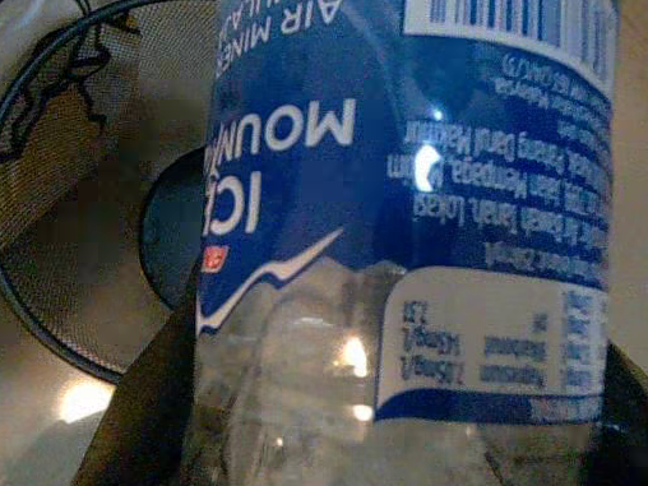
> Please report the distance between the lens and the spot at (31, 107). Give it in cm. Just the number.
36
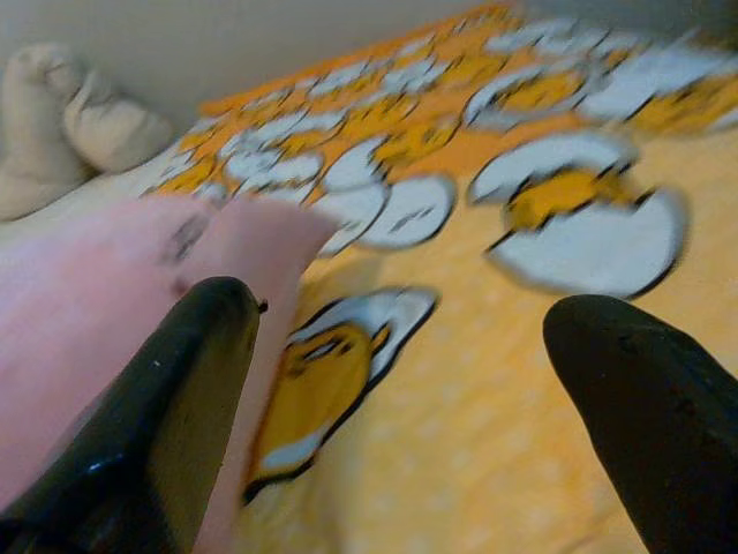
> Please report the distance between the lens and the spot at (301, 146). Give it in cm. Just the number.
77
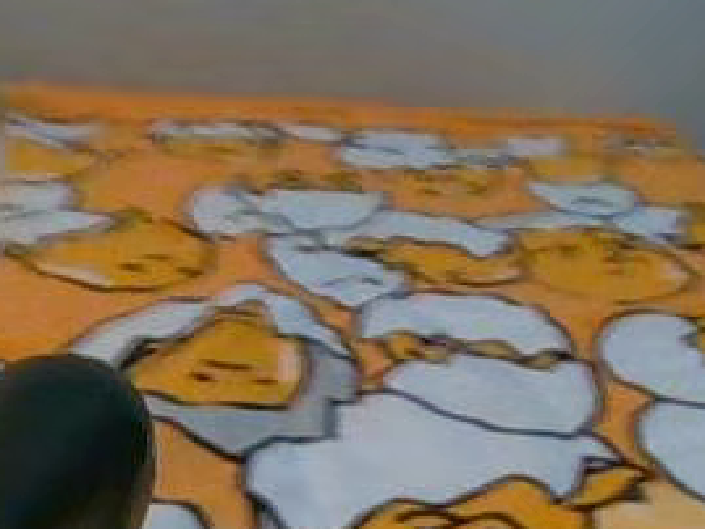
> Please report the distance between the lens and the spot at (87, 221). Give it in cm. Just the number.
86
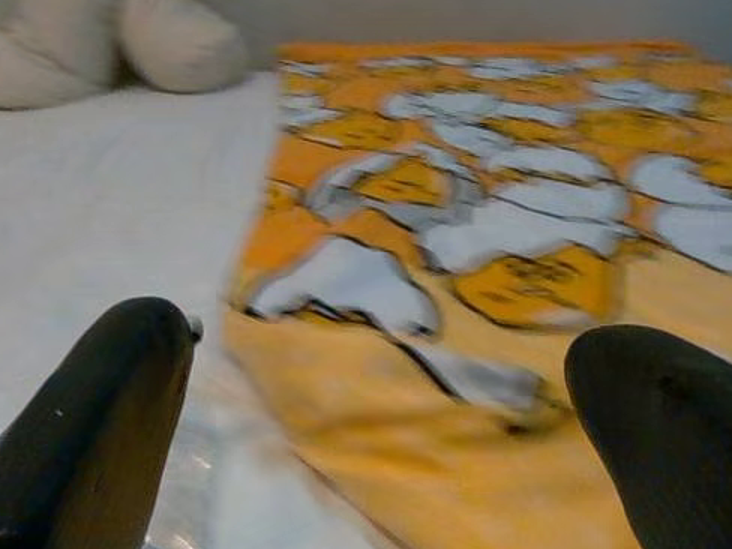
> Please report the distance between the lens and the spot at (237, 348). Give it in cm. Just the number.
40
